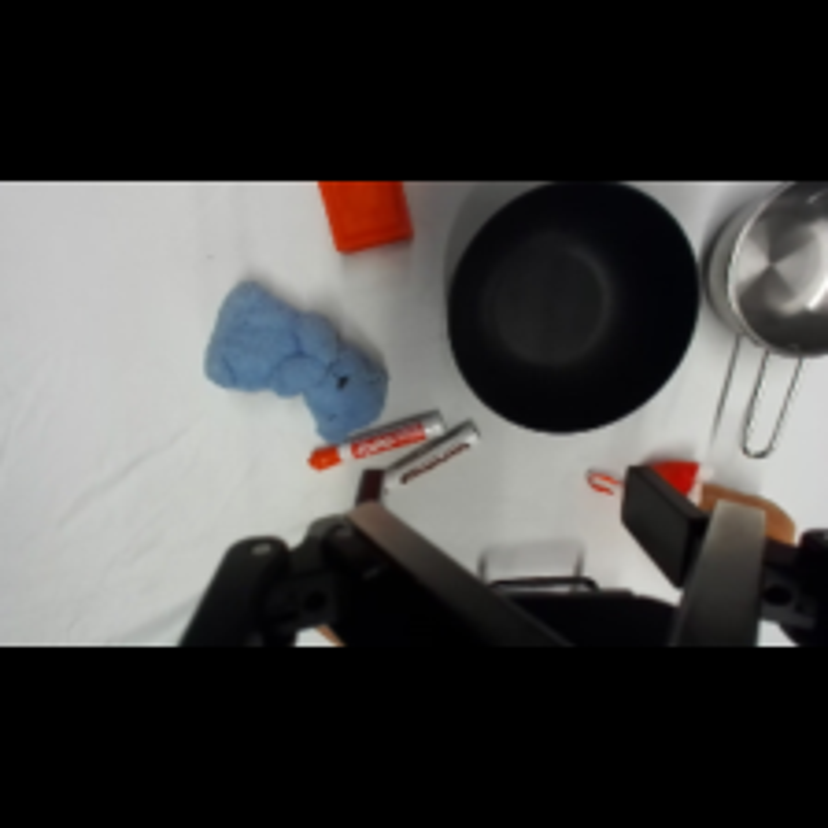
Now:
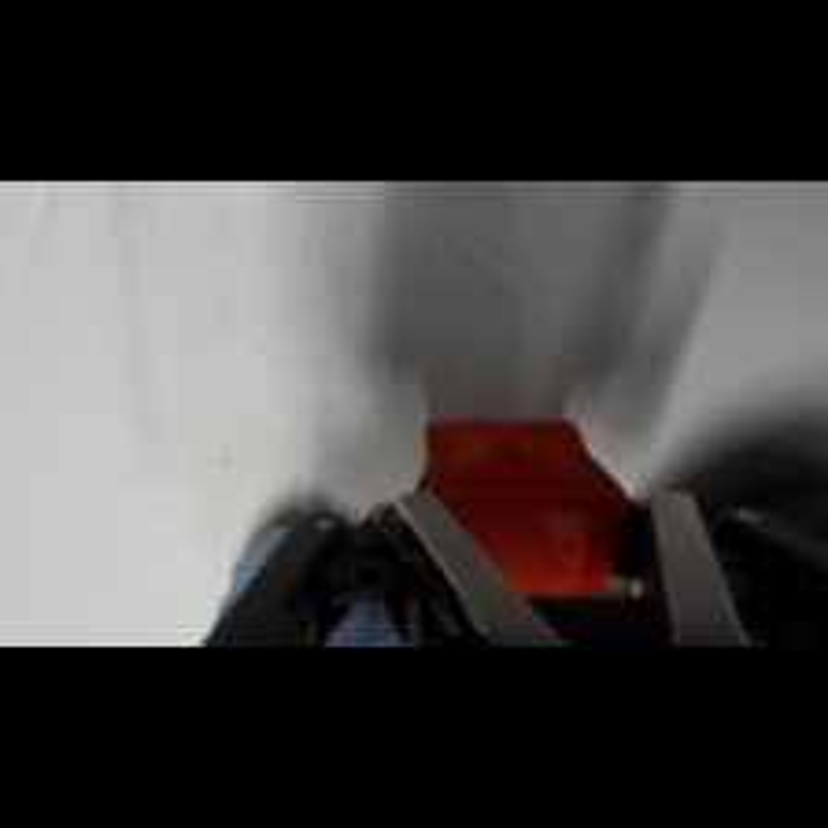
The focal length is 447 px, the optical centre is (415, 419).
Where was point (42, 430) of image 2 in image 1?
[104, 244]
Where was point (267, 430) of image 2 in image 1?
[234, 231]
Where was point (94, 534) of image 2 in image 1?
[135, 314]
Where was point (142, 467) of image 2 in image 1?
[163, 263]
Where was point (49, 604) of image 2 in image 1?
[107, 371]
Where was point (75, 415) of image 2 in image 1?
[124, 232]
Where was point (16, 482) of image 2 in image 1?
[88, 281]
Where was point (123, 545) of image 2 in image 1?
[153, 320]
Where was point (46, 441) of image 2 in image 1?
[106, 251]
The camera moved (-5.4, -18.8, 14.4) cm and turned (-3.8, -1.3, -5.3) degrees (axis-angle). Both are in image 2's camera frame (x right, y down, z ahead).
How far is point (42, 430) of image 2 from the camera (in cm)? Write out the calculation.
Same point in image 1: (104, 244)
Lens distortion: small
Without the rotation = (104, 244) rotated by (3.8, 1.3, 5.3) degrees = (129, 184)
Disparity in y = 184 − 430 = -246 px
Pixels from centre = 184 − 419 = -235 px
Depth = (focal length × move down − pixels from centre × move ahead) / disparity = (447 × (-18.8) − (-235) × 14.4) / (-246) = (-8403.6 − (-3384)) / (-246) = -5019.6 / (-246) = 20.4 cm
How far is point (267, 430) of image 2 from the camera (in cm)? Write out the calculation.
Same point in image 1: (234, 231)
Lens distortion: small
Without the rotation = (234, 231) rotated by (3.8, 1.3, 5.3) degrees = (260, 181)
Disparity in y = 181 − 430 = -249 px
Pixels from centre = 181 − 419 = -238 px
Depth = (focal length × move down − pixels from centre × move ahead) / disparity = (447 × (-18.8) − (-238) × 14.4) / (-249) = (-8403.6 − (-3427.2)) / (-249) = -4976.4 / (-249) = 20.0 cm
